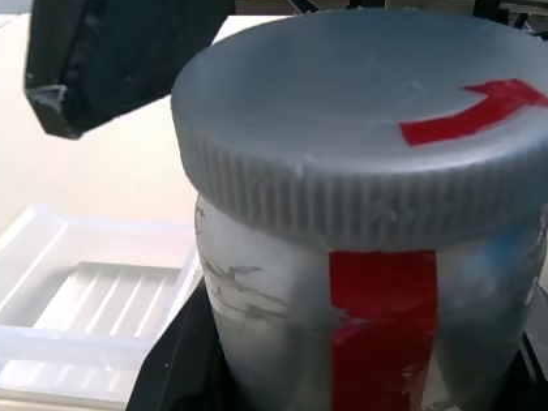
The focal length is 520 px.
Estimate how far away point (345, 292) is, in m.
0.063
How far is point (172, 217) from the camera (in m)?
0.344
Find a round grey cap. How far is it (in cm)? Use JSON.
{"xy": [368, 128], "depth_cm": 5.8}
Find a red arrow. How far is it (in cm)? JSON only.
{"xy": [508, 95], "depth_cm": 6.2}
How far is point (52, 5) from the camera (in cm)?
6.9
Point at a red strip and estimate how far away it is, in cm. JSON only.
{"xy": [384, 290], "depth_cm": 6.2}
